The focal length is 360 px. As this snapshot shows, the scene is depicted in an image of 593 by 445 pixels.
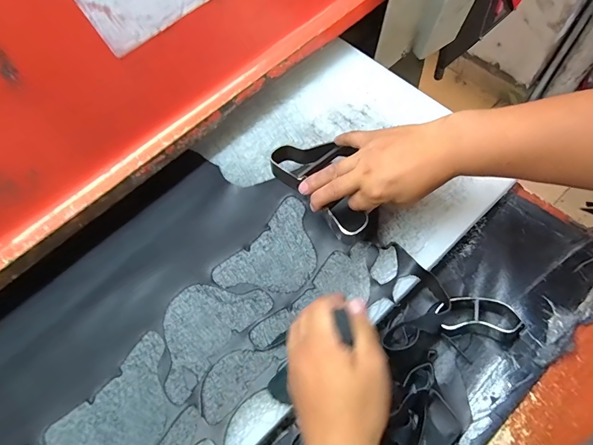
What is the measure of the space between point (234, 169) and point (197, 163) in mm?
53

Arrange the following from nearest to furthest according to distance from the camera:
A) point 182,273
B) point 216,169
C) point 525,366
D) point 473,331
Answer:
point 525,366 < point 473,331 < point 182,273 < point 216,169

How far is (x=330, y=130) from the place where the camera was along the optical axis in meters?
0.496

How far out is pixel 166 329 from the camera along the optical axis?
0.417 metres

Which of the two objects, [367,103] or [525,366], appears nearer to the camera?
[525,366]

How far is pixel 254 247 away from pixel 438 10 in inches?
18.29

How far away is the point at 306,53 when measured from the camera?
1.589 feet

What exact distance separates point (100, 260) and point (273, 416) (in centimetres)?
26.8

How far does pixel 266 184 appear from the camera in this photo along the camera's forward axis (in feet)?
1.558

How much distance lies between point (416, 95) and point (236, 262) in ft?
1.105

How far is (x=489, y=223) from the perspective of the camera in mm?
446

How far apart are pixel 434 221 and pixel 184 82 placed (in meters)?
0.358

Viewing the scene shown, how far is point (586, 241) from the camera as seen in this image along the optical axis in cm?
39.6

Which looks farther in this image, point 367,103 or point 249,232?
point 367,103

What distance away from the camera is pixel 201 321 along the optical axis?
0.415 meters

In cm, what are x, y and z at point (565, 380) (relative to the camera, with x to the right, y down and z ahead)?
(27.2, 15.9, 34.8)

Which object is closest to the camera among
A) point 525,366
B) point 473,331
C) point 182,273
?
point 525,366

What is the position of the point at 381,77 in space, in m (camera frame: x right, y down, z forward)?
(0.127, -0.215, 0.523)

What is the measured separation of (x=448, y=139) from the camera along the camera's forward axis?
1.035 feet

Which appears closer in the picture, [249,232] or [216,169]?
[249,232]

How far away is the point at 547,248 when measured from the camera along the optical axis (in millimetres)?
409

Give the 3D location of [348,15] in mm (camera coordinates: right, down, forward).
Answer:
(75, -292, 501)

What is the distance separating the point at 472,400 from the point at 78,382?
41.2 centimetres
